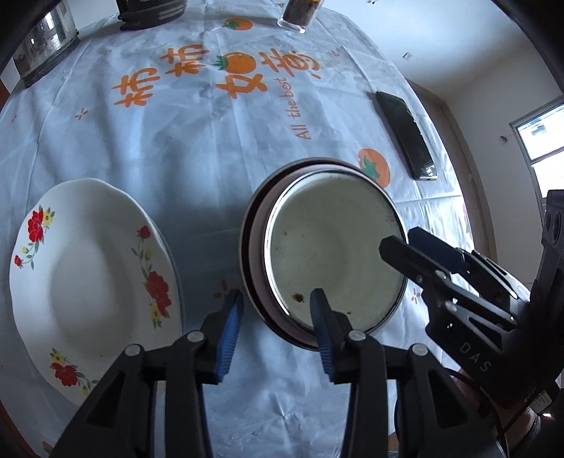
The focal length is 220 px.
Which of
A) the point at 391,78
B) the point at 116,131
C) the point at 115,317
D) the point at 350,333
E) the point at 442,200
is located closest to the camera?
the point at 350,333

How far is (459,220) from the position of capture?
0.28 meters

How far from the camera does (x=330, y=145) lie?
21.9cm

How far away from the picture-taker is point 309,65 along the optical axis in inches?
9.49

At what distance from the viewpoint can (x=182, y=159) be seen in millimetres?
173

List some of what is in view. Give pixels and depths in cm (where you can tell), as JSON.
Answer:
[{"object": "cream enamel bowl", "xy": [335, 242], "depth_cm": 16.8}, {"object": "dark-rimmed bowl", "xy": [254, 225], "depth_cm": 11.3}, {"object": "flowered plates", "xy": [88, 282]}]

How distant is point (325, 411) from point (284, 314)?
16.2cm

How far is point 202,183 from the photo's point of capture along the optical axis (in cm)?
17.5

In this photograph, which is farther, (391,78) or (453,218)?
(391,78)

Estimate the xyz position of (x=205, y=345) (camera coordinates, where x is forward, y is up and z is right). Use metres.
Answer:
(0.073, -0.040, -0.027)

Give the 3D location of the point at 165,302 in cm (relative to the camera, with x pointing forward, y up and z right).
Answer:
(11.7, -3.8, -6.8)

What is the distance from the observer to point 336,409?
17.4 centimetres

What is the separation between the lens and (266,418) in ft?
0.51

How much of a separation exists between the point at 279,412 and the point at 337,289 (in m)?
0.14

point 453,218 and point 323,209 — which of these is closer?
point 323,209

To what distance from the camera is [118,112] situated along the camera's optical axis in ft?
0.52

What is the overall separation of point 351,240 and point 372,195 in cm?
4.0

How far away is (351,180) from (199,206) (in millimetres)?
122
